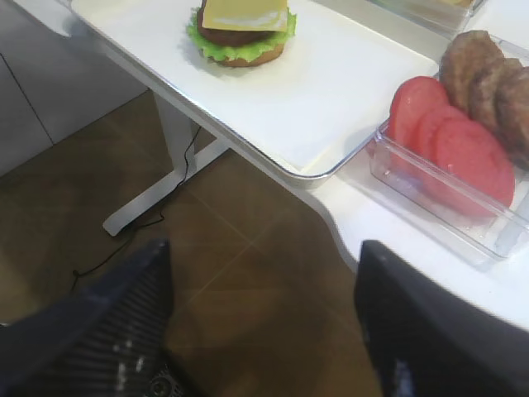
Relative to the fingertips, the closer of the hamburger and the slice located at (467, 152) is the slice.
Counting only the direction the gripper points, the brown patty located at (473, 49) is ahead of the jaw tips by 0.270 m.
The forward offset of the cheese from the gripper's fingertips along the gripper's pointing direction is 0.326 m.
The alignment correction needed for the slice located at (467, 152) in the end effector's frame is 0.159 m to the right and 0.025 m down.
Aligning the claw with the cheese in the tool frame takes 0.020 m to the left and 0.076 m up.
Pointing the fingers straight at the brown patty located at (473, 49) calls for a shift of 0.183 m to the right and 0.048 m up.
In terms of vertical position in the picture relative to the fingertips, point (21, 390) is further down.
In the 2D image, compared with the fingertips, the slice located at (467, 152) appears higher.
